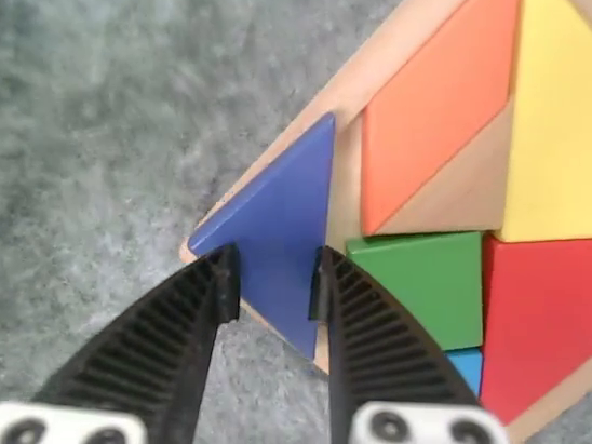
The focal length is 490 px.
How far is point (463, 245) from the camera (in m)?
0.132
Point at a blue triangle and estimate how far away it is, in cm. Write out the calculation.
Location: (280, 218)
Edge pixels: (203, 224), (326, 236)
Apparent size = sqrt((326 - 203)^2 + (236 - 224)^2) = 124 px
Actual size ≈ 3.3 cm
Distance = focal length * actual size / apparent size = 490 * 3.3 / 124 = 13.0 cm
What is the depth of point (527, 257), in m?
0.134
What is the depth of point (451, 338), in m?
0.141
